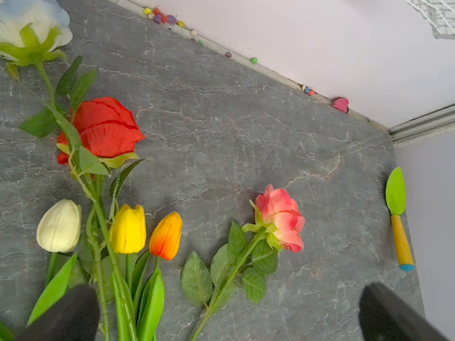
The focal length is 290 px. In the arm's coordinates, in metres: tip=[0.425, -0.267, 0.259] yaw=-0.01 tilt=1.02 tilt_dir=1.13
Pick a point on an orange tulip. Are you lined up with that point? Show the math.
Orange tulip: at (166, 237)
Spot straight below the gripper: (92, 283)
Offset right in the image ≈ 0.066 m
Offset up in the image ≈ 0.041 m
Image right, in the arm's axes = (cos(yaw), sin(yaw)) = (cos(-0.01), sin(-0.01)) = (1.000, -0.010)
Image up, in the arm's axes = (-sin(yaw), cos(yaw)) = (0.010, 1.000)
Move = offset right · image right + offset up · image up = 0.066 · (1.000, -0.010) + 0.041 · (0.010, 1.000) = (0.066, 0.040) m
Goal = tip + move = (0.425, -0.267) + (0.066, 0.040) = (0.491, -0.227) m
Distance to move = √(0.066² + 0.040²) = 0.077 m
Lined up (within 0.02 m)? 0.077 ≥ 0.02, so no
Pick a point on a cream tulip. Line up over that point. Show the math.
Cream tulip: at (59, 226)
Spot straight below the gripper: (92, 283)
Offset right in the image ≈ -0.035 m
Offset up in the image ≈ 0.044 m
Image right, in the arm's axes = (cos(yaw), sin(yaw)) = (cos(-0.01), sin(-0.01)) = (1.000, -0.010)
Image up, in the arm's axes = (-sin(yaw), cos(yaw)) = (0.010, 1.000)
Move = offset right · image right + offset up · image up = -0.035 · (1.000, -0.010) + 0.044 · (0.010, 1.000) = (-0.035, 0.044) m
Goal = tip + move = (0.425, -0.267) + (-0.035, 0.044) = (0.390, -0.223) m
Distance to move = √((-0.035)² + 0.044²) = 0.056 m
Lined up before the move (within 0.02 m)? 0.056 ≥ 0.02, so no
